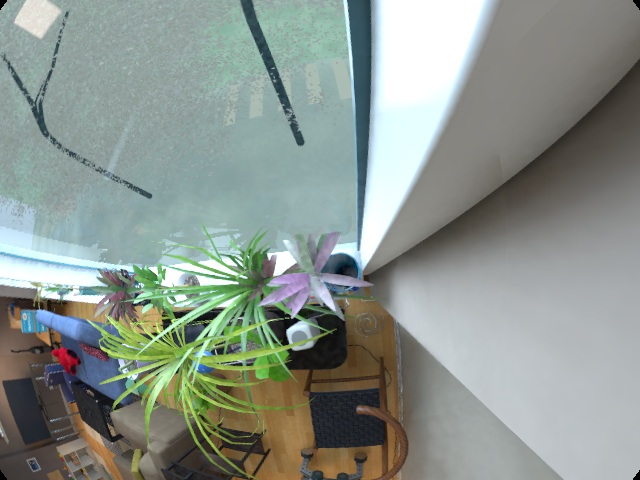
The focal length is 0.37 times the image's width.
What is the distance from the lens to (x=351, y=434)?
3.462 ft

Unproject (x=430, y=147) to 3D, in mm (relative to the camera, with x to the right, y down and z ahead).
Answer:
(37, -31, 69)

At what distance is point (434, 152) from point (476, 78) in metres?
0.035

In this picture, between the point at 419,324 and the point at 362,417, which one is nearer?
the point at 419,324

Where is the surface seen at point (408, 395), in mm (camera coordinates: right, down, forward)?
(551, 968, 1187)

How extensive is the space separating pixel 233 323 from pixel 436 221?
0.716m

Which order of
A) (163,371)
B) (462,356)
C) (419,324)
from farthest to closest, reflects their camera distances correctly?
(163,371) > (419,324) > (462,356)

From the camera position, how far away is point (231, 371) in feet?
5.484

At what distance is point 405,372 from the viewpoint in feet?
4.251

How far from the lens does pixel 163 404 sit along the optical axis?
5.577 ft

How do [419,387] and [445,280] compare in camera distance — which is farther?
[419,387]

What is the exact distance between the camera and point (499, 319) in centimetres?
11.5

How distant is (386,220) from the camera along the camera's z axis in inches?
7.32

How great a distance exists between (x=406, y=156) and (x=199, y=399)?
2.012 m

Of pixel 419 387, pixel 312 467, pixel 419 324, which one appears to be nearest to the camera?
pixel 419 324

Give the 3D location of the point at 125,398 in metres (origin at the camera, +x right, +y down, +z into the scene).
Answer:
(-1.942, 1.582, 1.415)

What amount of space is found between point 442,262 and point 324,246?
345 mm

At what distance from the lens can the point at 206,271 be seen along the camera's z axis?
108.2 centimetres

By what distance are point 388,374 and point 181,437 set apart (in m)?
1.753

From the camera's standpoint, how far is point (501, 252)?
0.369 ft

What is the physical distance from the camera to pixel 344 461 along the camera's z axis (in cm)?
138.4

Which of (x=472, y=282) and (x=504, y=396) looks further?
(x=472, y=282)

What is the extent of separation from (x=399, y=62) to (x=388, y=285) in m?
0.635
